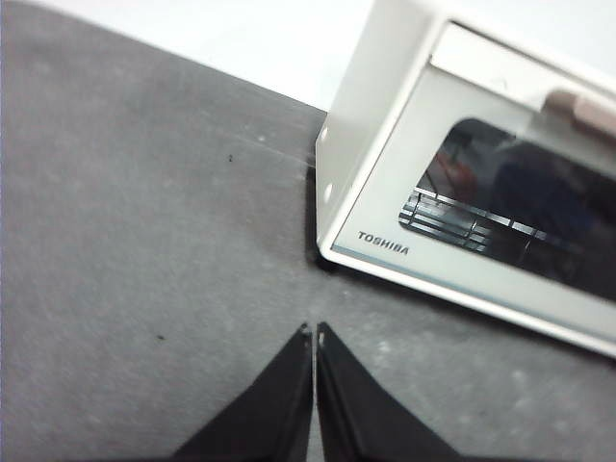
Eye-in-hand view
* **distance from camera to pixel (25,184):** 0.299 m
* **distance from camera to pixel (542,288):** 0.348 m
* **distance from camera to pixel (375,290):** 0.362 m
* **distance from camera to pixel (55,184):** 0.311 m
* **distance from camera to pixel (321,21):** 0.618 m
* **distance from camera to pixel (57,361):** 0.212 m
